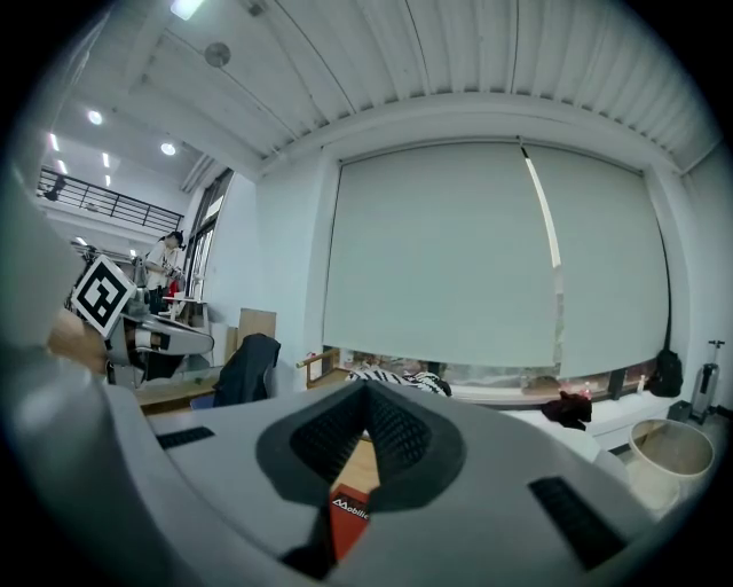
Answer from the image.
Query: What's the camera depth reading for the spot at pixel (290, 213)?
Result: 4.7 feet from the camera.
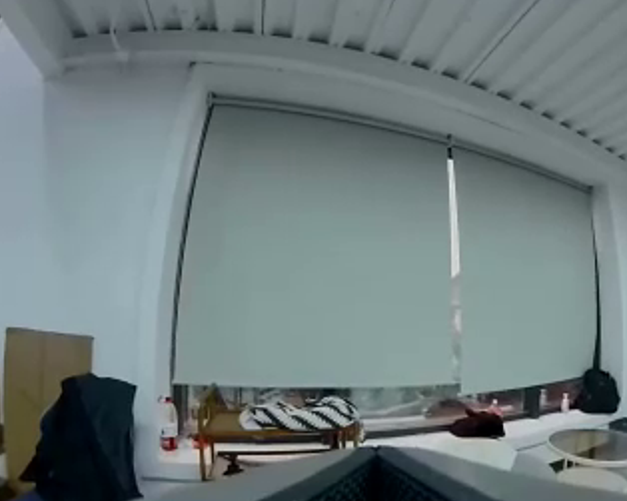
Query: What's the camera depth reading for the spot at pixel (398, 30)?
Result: 5.6 feet from the camera.
